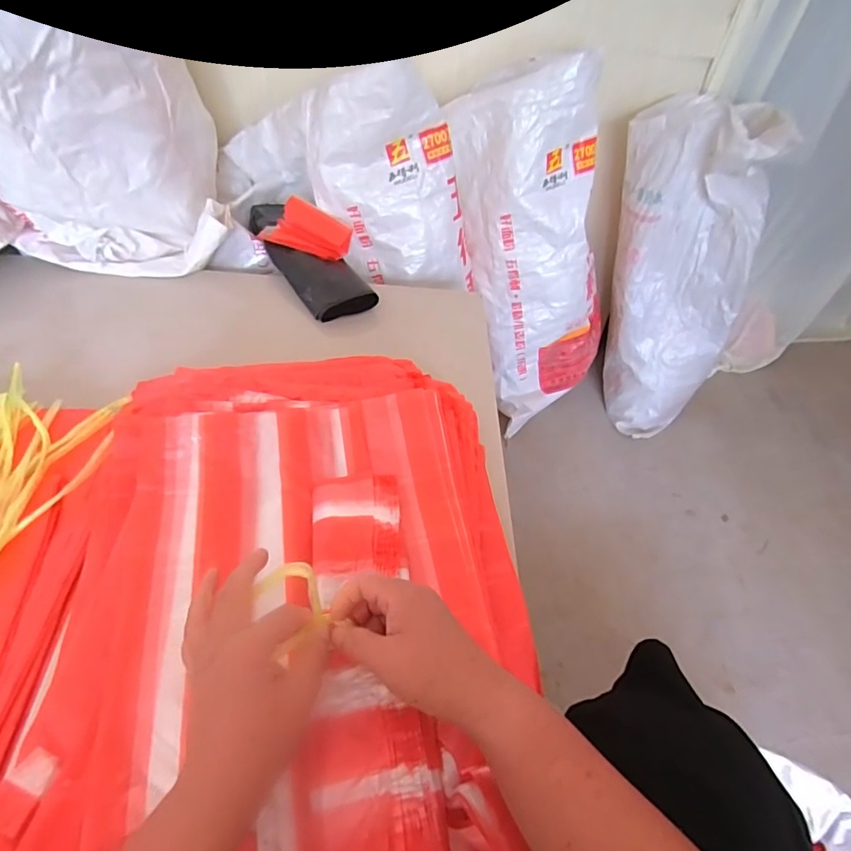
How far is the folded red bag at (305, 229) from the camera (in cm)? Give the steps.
Opposite edges: (264, 228), (347, 254)
True span ≈ 14.7 cm
Span in the image = √((347 − 264)² + (254 − 228)²) = 87 px
Focal length ≈ 480 px
Depth = focal length × true span / span in the image = 480 × 14.7 / 87 = 81.1 cm
